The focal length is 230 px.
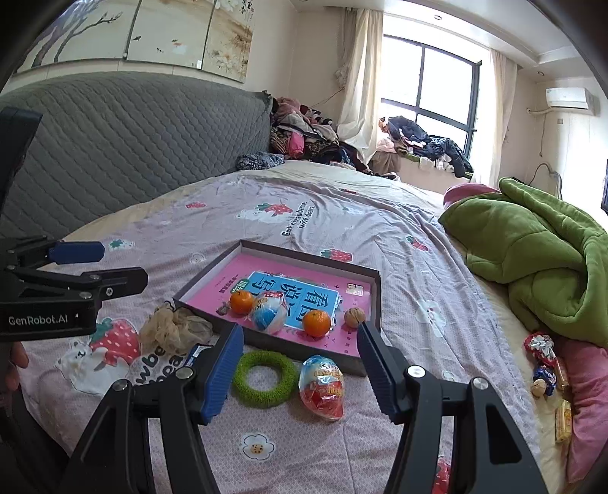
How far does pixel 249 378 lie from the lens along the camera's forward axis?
246 mm

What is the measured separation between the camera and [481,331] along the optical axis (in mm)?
333

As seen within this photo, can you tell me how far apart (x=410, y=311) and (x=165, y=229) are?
611 mm

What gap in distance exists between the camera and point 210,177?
1.129m

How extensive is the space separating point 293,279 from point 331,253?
14.9 centimetres

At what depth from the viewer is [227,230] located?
1.880 ft

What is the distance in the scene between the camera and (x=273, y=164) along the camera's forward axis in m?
1.427

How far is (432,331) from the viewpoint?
13.05 inches

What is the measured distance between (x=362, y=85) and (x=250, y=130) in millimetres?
1545

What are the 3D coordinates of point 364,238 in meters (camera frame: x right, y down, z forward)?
(0.171, -0.075, 0.615)

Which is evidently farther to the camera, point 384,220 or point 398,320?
point 384,220

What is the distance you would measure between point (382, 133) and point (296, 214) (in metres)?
2.365

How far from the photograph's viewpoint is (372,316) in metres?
0.359

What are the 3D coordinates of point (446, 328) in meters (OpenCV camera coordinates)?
(0.258, 0.111, 0.347)

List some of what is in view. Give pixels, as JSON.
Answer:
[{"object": "green ring", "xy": [265, 377]}]

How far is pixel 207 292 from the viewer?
1.233 feet

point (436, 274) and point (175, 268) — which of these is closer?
point (175, 268)

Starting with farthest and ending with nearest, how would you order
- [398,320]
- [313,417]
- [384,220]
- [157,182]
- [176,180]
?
[176,180] → [157,182] → [384,220] → [398,320] → [313,417]
